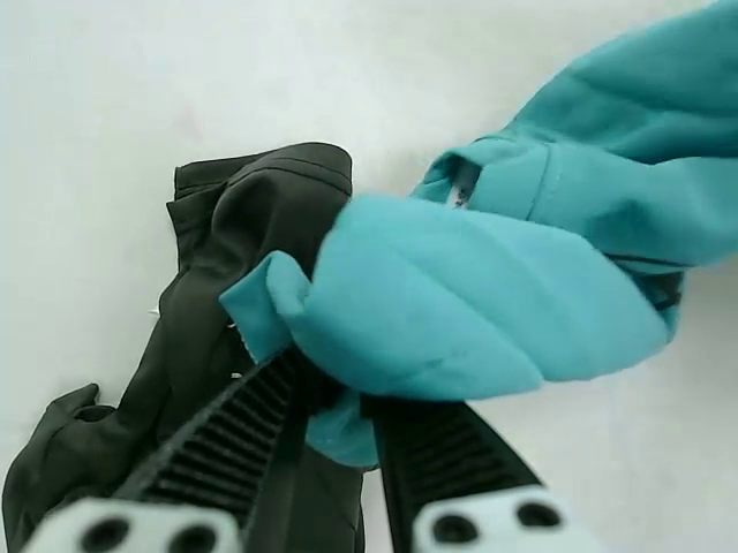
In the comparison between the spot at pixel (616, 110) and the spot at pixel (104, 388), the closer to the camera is the spot at pixel (616, 110).
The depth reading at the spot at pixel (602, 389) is 23.0 cm.
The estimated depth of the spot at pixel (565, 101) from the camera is 19.1 cm.
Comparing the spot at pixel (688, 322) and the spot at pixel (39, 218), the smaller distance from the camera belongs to the spot at pixel (688, 322).
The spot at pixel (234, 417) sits 9.8 cm from the camera.
